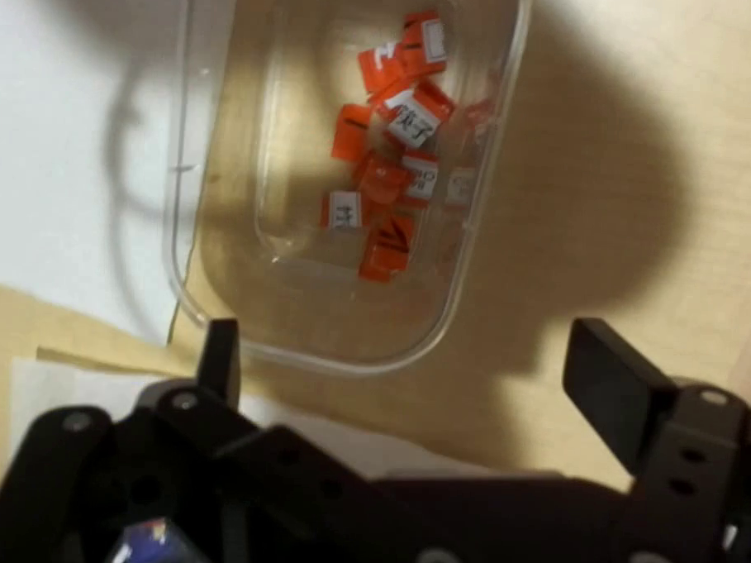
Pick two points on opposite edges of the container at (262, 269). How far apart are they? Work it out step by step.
True size ≈ 17.0 cm
Edges: (172, 157), (488, 184)
Apparent size = sqrt((488 - 172)^2 + (184 - 157)^2) = 317 px
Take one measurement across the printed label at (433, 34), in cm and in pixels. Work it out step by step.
True size ≈ 2.0 cm
Edges: (432, 19), (436, 62)
Apparent size = sqrt((436 - 432)^2 + (62 - 19)^2) = 43 px
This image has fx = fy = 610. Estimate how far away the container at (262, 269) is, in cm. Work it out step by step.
Depth = focal length * true size / apparent size = 610 * 17.0 / 317 = 32.7 cm
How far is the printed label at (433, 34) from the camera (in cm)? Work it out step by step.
Depth = focal length * true size / apparent size = 610 * 2.0 / 43 = 28.4 cm
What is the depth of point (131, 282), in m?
0.367
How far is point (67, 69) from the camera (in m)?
0.336
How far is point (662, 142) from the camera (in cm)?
28.6
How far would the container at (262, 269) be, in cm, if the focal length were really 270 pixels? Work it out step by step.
Depth = focal length * true size / apparent size = 270 * 17.0 / 317 = 14.5 cm
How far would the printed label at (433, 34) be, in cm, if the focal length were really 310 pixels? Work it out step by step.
Depth = focal length * true size / apparent size = 310 * 2.0 / 43 = 14.4 cm
